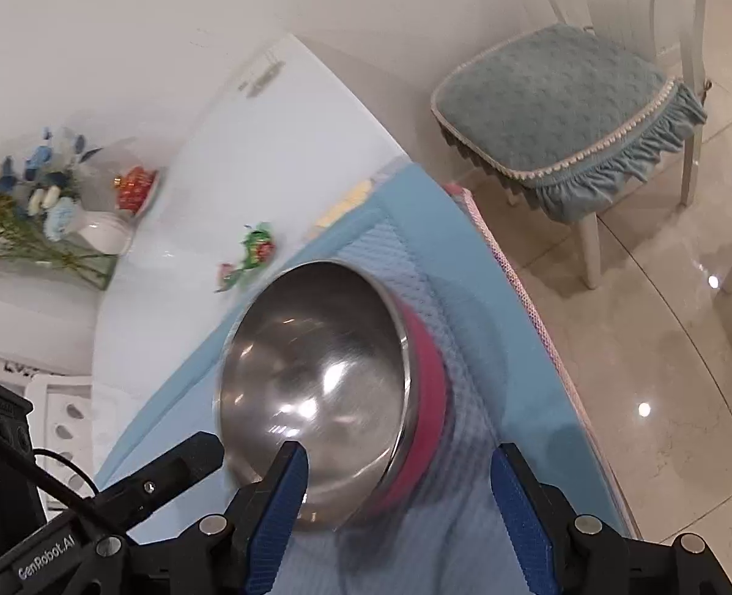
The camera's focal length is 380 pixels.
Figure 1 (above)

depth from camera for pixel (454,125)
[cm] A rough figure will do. Approx. 65 cm
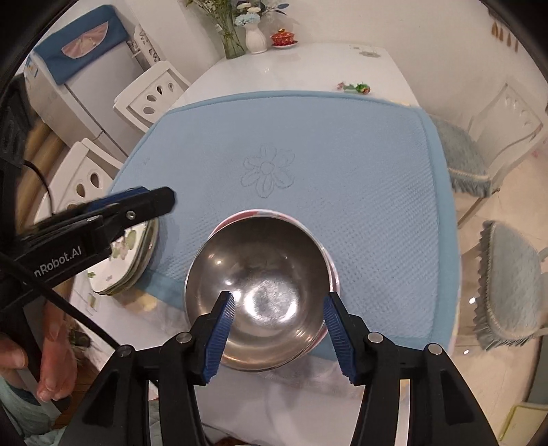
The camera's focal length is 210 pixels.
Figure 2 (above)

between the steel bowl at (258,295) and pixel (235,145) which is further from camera Pixel (235,145)
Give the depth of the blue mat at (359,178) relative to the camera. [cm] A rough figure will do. Approx. 27 cm
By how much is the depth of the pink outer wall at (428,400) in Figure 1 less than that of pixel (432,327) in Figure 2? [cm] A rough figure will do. 5 cm
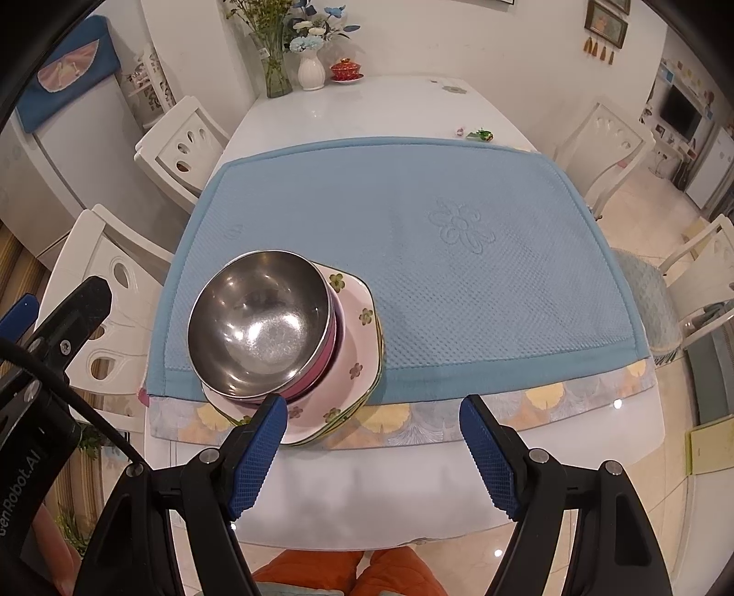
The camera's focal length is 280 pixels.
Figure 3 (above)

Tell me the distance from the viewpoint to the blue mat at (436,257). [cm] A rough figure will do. Approx. 34 cm
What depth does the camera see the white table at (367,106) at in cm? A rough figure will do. Approx. 57 cm
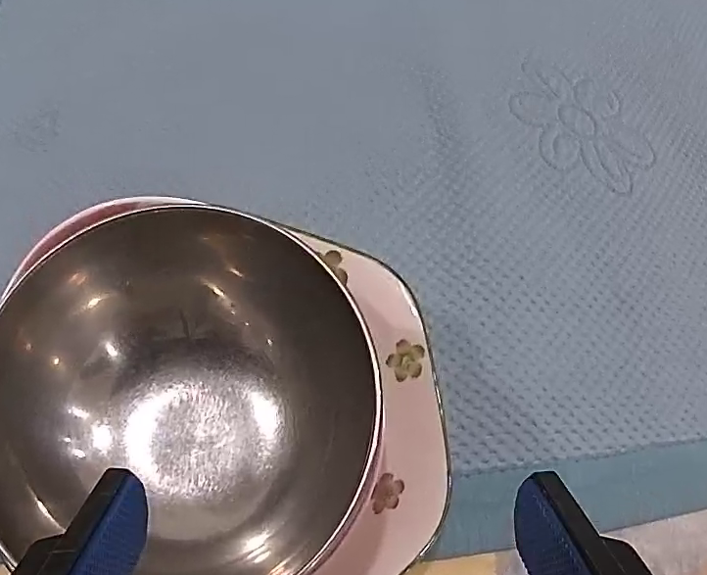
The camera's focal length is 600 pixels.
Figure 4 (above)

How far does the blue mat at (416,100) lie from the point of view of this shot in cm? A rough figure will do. Approx. 35 cm
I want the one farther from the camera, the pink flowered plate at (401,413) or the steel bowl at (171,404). The pink flowered plate
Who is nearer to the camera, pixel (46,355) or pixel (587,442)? Pixel (46,355)
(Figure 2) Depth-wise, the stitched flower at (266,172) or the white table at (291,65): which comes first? The stitched flower
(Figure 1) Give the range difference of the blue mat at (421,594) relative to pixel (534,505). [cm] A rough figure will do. Approx. 7 cm
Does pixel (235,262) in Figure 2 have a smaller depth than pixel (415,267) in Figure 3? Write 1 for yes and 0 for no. 1
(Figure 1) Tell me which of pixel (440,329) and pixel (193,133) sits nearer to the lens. Pixel (440,329)
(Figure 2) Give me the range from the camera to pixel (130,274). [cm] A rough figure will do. Approx. 25 cm
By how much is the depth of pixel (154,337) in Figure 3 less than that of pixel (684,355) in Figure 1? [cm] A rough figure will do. 29 cm
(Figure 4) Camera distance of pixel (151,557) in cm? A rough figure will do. Approx. 14 cm
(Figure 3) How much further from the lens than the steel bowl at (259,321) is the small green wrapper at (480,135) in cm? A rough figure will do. Approx. 27 cm
